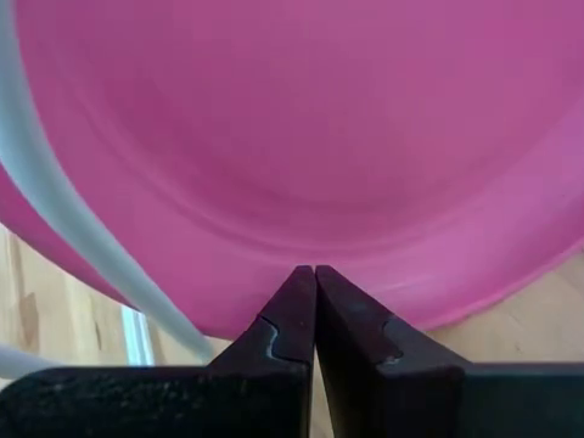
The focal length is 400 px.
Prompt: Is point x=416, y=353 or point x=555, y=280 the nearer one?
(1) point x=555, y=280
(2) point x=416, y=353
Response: 2

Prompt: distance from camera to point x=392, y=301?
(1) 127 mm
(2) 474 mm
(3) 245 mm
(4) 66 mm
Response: 1

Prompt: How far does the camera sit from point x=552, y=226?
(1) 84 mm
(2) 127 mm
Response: 2

